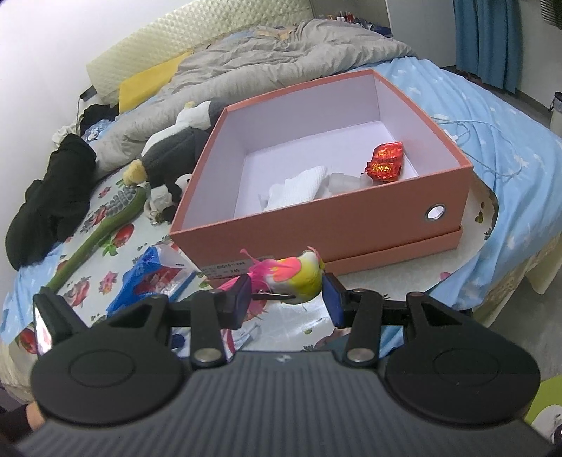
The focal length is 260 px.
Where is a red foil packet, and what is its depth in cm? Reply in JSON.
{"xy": [385, 167], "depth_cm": 36.0}
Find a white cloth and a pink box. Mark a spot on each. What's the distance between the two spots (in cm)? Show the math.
White cloth: pixel (299, 189), depth ≈ 37.7 cm
Pink box: pixel (330, 121), depth ≈ 49.9 cm
Offset in the image plane ≈ 17.1 cm
Depth offset = 49.9 − 37.7 = 12.2 cm
Total distance = √(offset in the image plane² + depth offset²) = √(17.1² + 12.2²) = 21.0 cm
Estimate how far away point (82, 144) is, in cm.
64.8
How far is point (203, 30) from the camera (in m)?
1.491
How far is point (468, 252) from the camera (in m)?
0.248
